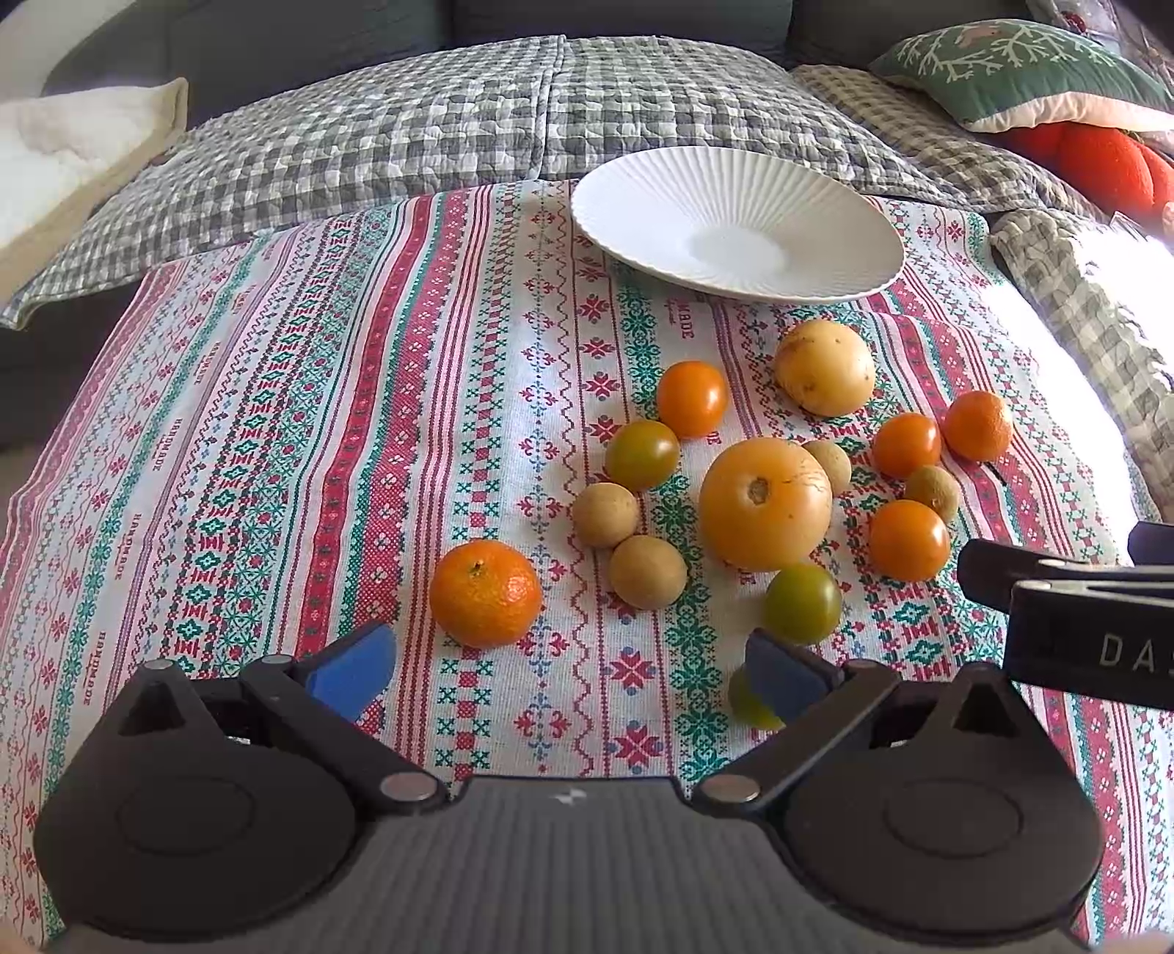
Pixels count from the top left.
Width of the large orange fruit at 486,591 please. Roughly is fine.

37 millimetres

Camera distance of the white ribbed plate? Roughly is fine.

339 millimetres

how far is the patterned cloth at 312,409 from the white ribbed plate at 715,220 in real life
Roughly is fine.

291 millimetres

